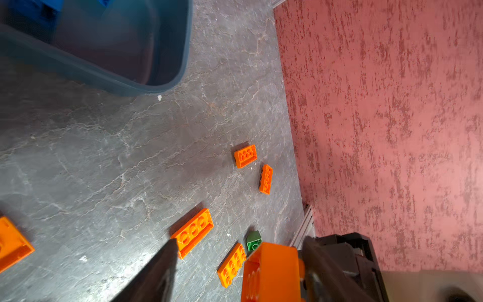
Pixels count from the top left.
Swiping the orange brick at (188, 236) toward the gripper: right or left, from the camera's view?
right

Rebuilding this photo as paper cutout layers, should the orange brick at (188, 236) be placed in front of the chunky green lego at (253, 239)?
yes

If you set aside whichever of the orange brick at (188, 236) and the chunky green lego at (253, 239) is farther from the camera, is the chunky green lego at (253, 239) what remains?
no

